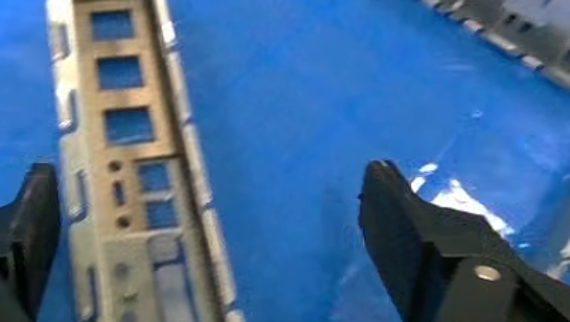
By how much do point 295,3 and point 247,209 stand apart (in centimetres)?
8.7

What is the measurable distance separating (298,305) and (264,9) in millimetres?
110

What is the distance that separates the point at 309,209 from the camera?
0.623ft

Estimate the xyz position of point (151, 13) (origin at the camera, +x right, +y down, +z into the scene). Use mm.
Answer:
(-44, -49, 200)

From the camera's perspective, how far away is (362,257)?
0.186 m

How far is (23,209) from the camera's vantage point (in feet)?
0.423

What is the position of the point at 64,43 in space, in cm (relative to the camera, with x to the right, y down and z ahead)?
(-6.7, -3.6, 18.0)

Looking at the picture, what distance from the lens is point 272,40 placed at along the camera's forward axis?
221 millimetres

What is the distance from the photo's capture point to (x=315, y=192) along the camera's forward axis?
0.635 ft

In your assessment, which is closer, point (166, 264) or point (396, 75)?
point (166, 264)

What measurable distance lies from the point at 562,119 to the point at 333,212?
92 millimetres

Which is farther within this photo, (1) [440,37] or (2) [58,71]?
(1) [440,37]

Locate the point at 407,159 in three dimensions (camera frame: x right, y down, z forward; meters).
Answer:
(0.038, 0.000, 0.207)

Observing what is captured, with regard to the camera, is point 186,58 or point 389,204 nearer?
point 389,204

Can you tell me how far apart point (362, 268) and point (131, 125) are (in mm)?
80

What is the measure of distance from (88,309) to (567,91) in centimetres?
18.3

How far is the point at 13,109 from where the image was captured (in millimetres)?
185

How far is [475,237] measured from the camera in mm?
135

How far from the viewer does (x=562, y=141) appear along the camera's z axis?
225 mm

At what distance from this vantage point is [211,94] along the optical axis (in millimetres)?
203

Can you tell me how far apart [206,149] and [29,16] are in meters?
0.081
